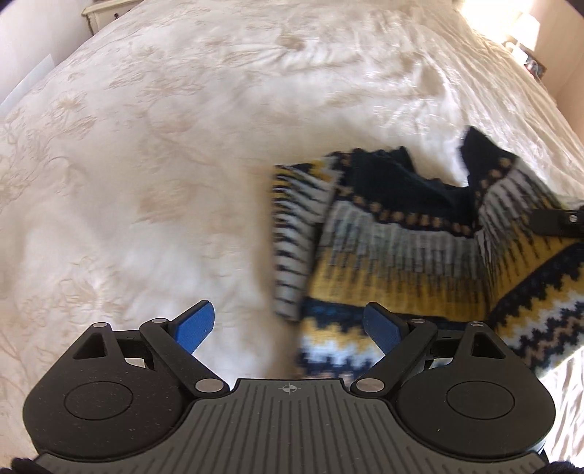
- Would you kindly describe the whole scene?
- A garment with dark and tan patterned bands is spread out on a pale, softly patterned cloth covering. Part of the patterned fabric on the right looks raised and blurred, near a dark device at the edge of the view. Black gripper jaws reach in from the bottom of the photo.
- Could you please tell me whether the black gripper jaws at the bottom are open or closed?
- Open
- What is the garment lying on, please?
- A cream, faintly patterned cloth covering
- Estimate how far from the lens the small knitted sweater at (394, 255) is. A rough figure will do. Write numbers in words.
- twenty-two centimetres
